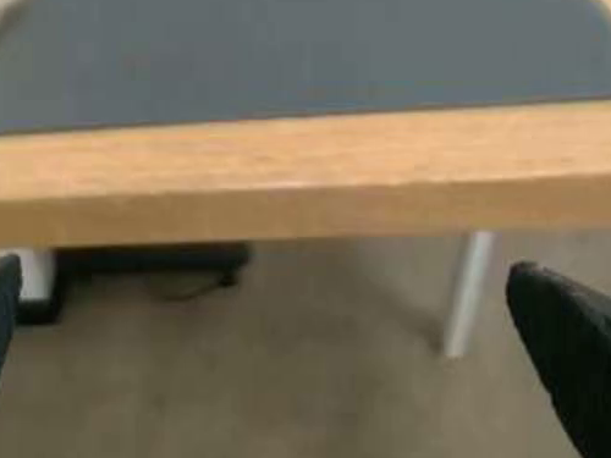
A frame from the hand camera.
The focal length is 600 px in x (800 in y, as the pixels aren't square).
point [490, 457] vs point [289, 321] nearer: point [490, 457]
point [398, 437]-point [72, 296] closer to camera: point [398, 437]
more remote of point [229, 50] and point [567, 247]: point [567, 247]
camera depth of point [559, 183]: 234 millimetres
